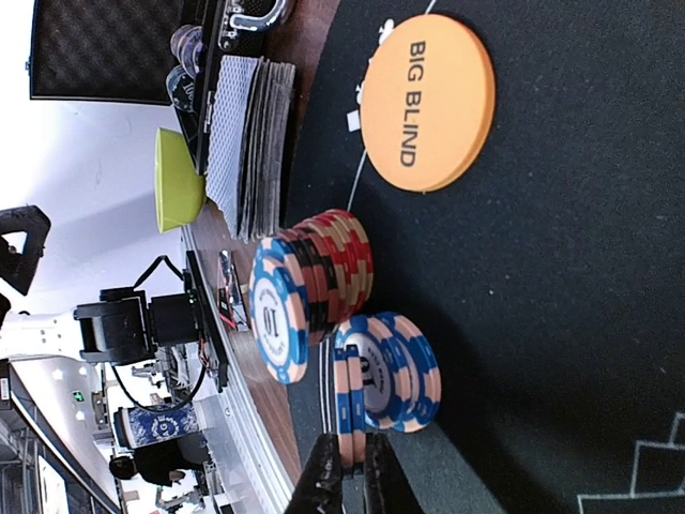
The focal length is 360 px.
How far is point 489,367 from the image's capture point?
0.081 metres

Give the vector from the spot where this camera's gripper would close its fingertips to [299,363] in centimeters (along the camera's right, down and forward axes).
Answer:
(-1.5, -2.4, 0.5)

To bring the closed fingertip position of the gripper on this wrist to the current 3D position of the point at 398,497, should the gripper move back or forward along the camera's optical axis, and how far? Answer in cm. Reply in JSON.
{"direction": "back", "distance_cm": 3.1}

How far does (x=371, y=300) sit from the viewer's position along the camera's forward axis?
121 mm

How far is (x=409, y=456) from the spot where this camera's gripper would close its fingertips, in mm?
30

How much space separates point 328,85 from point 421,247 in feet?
0.253

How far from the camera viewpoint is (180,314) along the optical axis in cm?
39.8

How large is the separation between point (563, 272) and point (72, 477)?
4100 mm

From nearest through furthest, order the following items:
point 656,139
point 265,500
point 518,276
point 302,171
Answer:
1. point 656,139
2. point 518,276
3. point 302,171
4. point 265,500

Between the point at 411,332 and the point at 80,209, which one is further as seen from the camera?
the point at 80,209

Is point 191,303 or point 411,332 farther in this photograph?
point 191,303

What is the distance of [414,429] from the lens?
0.336ft

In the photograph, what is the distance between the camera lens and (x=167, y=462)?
218.4 cm

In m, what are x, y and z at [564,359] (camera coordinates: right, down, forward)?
(0.045, 0.022, 0.064)

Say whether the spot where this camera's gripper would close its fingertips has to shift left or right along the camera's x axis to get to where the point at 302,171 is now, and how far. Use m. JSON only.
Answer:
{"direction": "left", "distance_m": 0.021}

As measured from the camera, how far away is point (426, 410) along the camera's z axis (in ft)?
0.318

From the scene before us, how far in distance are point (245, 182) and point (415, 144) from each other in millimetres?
93

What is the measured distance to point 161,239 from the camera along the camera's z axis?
577 millimetres

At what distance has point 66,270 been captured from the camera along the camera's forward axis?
51.6cm

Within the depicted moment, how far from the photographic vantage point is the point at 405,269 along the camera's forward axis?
0.105m

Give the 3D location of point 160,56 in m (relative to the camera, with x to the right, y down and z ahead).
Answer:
(-0.213, -0.224, 0.332)

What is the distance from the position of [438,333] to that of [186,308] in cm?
38.2

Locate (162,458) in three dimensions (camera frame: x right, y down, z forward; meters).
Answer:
(-1.391, 1.534, 2.184)

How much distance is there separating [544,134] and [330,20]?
0.110 m

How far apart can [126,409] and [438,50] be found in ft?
2.396

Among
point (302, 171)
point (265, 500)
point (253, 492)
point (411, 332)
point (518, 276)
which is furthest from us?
point (253, 492)

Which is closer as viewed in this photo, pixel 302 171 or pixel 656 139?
pixel 656 139
